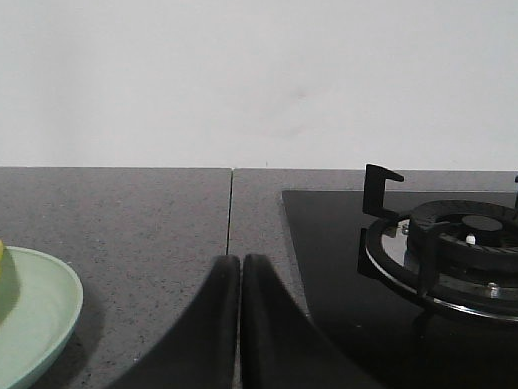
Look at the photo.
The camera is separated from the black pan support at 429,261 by 0.37 meters.
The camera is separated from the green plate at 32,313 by 0.32 meters.
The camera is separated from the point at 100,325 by 0.32 meters.
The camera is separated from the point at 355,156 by 0.68 meters.
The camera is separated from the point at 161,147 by 0.66 meters.
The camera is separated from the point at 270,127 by 0.66 meters.
